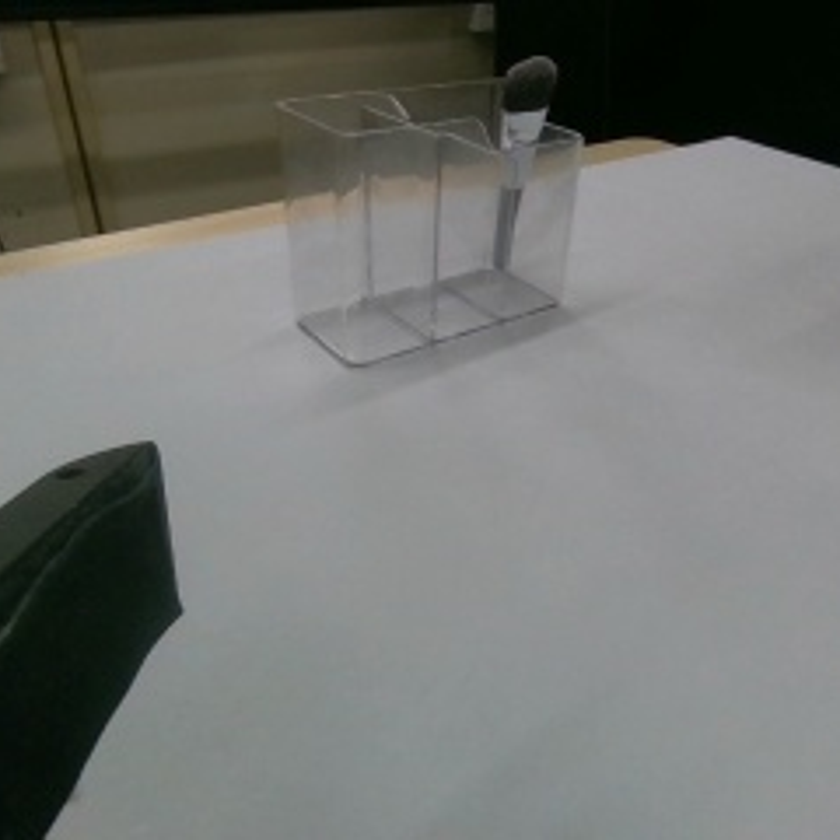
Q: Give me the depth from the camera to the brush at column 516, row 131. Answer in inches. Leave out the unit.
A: 12.6
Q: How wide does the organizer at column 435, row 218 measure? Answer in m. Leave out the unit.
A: 0.135
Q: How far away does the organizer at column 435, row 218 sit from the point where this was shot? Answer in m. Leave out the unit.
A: 0.315
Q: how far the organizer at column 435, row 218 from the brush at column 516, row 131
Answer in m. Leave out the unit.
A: 0.052
